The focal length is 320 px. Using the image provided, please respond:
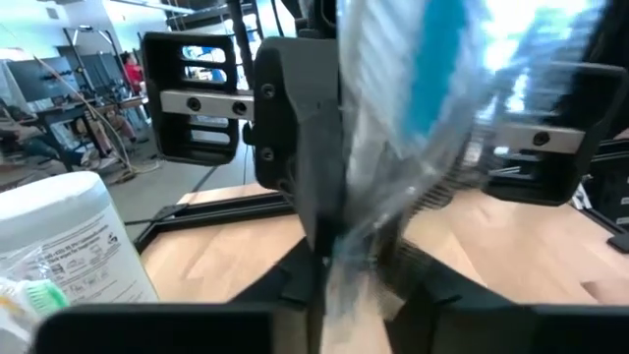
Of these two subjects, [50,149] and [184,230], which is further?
[50,149]

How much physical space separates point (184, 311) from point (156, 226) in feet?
2.186

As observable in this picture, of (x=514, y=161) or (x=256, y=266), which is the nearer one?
(x=514, y=161)

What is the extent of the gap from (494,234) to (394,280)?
16.89 inches

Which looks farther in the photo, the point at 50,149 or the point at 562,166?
the point at 50,149

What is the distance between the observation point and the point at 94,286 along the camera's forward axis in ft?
0.931

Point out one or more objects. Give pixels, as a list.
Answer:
- crinkly wrapper (394,147)

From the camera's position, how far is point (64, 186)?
0.278 m

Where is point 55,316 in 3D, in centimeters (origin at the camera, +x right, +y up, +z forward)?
(-3.0, -1.6, 3.6)

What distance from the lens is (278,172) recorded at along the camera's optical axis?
13.1 cm

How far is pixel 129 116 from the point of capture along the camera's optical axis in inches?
160.67

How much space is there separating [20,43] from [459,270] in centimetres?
517.5

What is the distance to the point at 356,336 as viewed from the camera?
0.332 metres

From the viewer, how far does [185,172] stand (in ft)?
11.835

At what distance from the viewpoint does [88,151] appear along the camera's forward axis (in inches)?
153.10

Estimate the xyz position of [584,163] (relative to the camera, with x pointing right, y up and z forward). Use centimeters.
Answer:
(10.4, 0.6, 12.2)

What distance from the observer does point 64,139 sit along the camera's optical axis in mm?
3715

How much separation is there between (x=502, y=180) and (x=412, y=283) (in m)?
0.091
